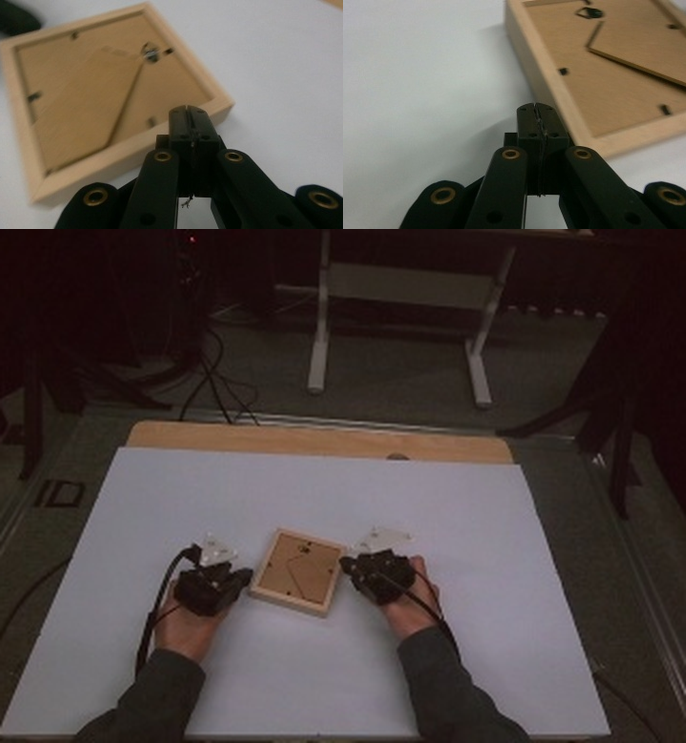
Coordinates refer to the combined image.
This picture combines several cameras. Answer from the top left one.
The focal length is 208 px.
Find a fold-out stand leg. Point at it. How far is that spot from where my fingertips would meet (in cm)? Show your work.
Where the fingertips would meet: at (181, 126), depth ≈ 11.2 cm
Fold-out stand leg: at (93, 95), depth ≈ 12.5 cm
Ahead = object depth - fingertip depth = 12.5 - 11.2 = 1.3 cm
Right of the fingertips ≈ -5.2 cm
Down from the fingertips ≈ -1.8 cm
Distance = √(ahead² + right² + down²) = √(1.3² + (-5.2)² + (-1.8)²) = 5.7 cm
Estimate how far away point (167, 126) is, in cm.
10.2
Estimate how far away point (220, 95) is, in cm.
13.2
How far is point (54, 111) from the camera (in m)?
0.12
